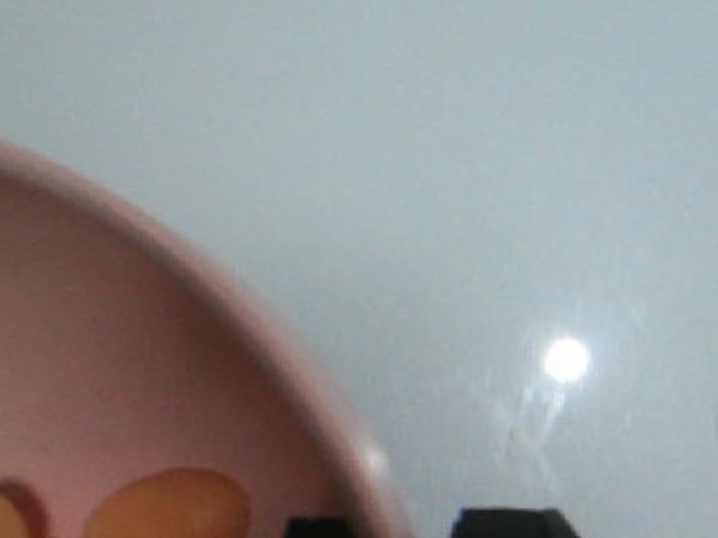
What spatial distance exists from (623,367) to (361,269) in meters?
0.111

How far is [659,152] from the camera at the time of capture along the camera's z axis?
1.369 ft

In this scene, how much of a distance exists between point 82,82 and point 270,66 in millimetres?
87

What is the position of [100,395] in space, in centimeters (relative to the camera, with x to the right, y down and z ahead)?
(-3.8, 1.9, 14.7)

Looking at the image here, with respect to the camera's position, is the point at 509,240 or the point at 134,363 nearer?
the point at 134,363

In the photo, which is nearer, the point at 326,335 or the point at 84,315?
the point at 84,315

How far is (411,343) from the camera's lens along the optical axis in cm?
38.0

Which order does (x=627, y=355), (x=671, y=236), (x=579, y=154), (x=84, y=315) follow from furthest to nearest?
(x=579, y=154) → (x=671, y=236) → (x=627, y=355) → (x=84, y=315)

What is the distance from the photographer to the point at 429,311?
0.387 m

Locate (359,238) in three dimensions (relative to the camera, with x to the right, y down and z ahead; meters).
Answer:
(0.000, -0.013, 0.410)

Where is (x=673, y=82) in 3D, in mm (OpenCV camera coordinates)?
(139, -83, 436)

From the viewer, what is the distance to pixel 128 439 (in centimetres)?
14.9

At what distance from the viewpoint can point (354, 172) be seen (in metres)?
0.428

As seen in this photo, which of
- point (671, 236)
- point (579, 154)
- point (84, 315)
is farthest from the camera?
point (579, 154)

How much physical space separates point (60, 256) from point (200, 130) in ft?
1.053

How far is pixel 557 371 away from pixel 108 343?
0.250m

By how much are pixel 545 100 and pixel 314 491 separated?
1.074 ft

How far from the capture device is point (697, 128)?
0.422 metres

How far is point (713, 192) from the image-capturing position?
40.3cm

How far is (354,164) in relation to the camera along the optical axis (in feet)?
1.414

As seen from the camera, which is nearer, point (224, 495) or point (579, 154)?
point (224, 495)

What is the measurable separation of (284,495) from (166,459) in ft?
0.065

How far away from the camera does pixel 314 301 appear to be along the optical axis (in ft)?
1.294
